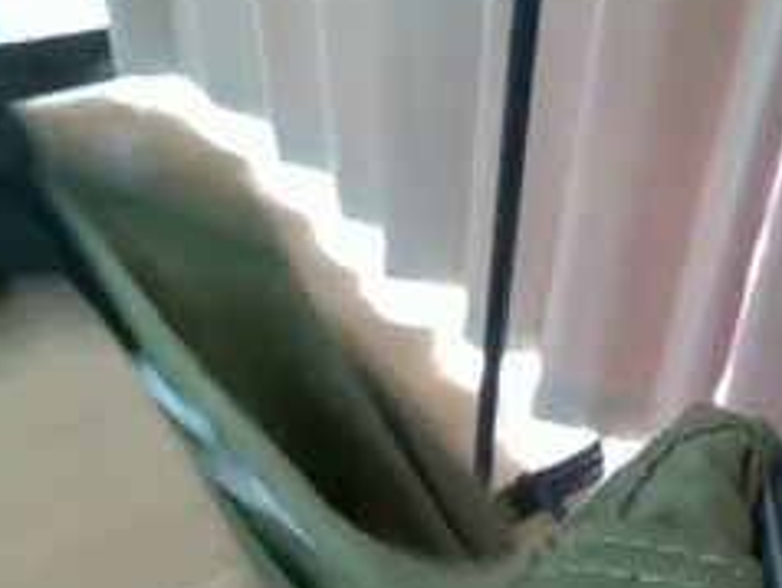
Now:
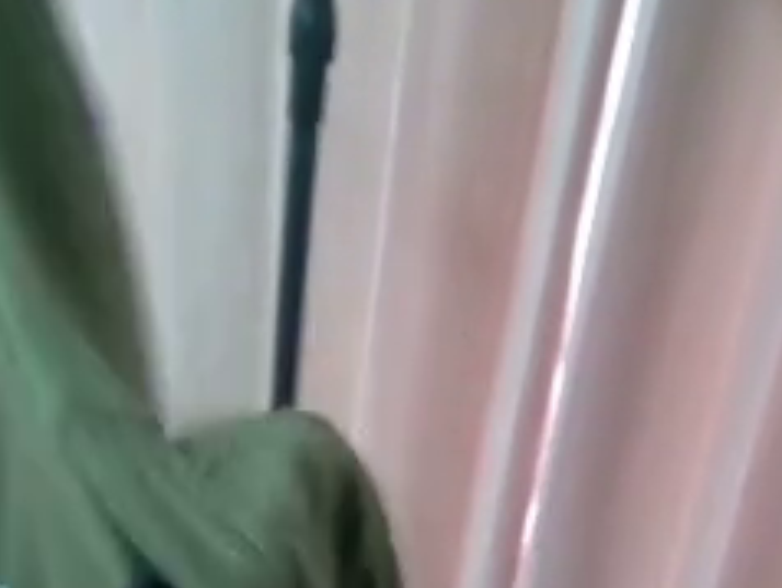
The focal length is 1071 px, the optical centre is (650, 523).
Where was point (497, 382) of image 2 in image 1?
[727, 117]
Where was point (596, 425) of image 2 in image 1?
out of view
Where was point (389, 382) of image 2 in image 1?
[612, 119]
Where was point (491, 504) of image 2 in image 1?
[713, 249]
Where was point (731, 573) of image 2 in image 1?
out of view
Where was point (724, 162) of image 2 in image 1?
out of view
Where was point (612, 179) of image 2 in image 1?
out of view
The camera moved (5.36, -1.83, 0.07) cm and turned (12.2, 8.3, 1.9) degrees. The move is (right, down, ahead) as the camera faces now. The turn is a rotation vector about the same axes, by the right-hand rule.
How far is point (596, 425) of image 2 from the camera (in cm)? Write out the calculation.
In image 1: out of view, so can't triangulate
Depth by eye ≈ 82.7 cm
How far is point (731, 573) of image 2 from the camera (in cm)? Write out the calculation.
In image 1: out of view, so can't triangulate
Depth by eye ≈ 80.0 cm
